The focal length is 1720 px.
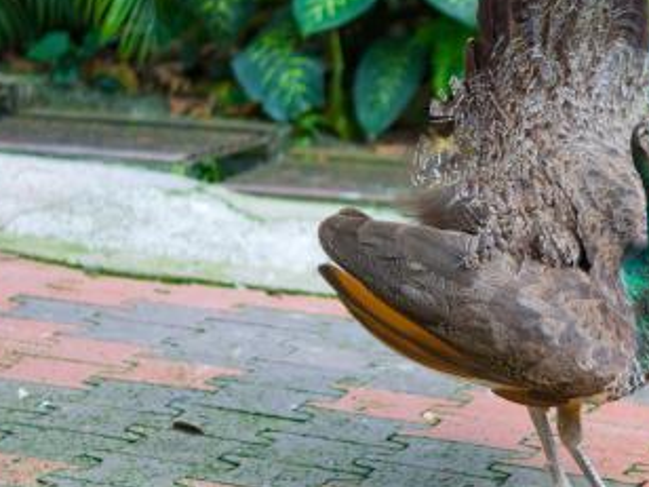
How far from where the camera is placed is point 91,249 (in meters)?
6.01

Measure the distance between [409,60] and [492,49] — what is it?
3062mm

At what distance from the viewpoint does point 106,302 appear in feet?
18.2

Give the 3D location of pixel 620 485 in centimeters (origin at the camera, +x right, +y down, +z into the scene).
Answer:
(74, 61, 430)

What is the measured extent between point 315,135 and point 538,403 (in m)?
3.61

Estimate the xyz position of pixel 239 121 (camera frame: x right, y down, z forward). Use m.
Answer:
(-0.36, -0.52, 7.37)

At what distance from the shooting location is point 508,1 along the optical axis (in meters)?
4.17

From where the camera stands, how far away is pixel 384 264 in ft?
13.1

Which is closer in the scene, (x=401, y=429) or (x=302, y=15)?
(x=401, y=429)

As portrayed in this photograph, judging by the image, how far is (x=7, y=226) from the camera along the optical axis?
6.22 meters

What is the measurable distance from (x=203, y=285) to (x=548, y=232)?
6.52 ft

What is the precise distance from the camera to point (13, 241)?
6.08 metres

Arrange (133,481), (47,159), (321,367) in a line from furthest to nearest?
(47,159) → (321,367) → (133,481)

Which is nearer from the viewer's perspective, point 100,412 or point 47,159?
point 100,412

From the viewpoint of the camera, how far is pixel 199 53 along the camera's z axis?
7.92 metres

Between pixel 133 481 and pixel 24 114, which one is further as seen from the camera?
pixel 24 114

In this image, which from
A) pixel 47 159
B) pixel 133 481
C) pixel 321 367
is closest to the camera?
pixel 133 481

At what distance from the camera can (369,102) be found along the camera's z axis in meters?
7.20

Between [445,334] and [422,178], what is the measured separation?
2.14ft

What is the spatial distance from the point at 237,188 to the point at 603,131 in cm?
267

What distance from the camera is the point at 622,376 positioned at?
385 centimetres

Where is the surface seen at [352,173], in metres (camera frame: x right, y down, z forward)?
(0.11, -0.28, 6.88)

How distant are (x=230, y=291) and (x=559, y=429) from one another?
6.08ft
